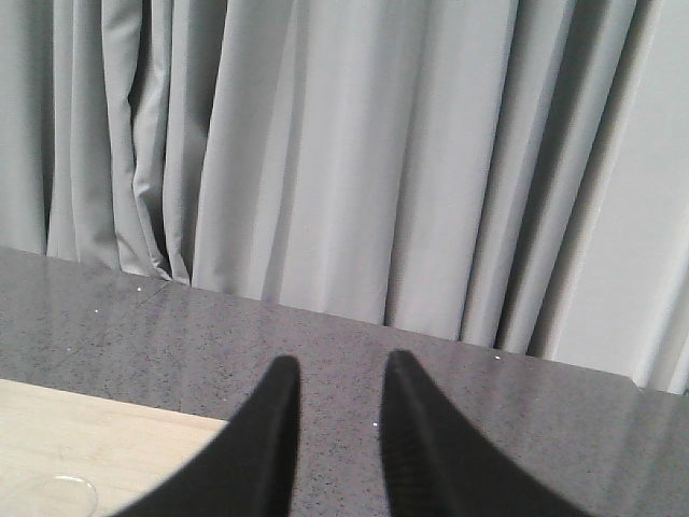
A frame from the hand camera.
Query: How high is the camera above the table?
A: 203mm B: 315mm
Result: B
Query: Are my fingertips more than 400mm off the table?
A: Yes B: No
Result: B
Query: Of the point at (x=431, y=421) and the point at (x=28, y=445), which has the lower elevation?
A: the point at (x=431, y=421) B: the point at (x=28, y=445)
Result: B
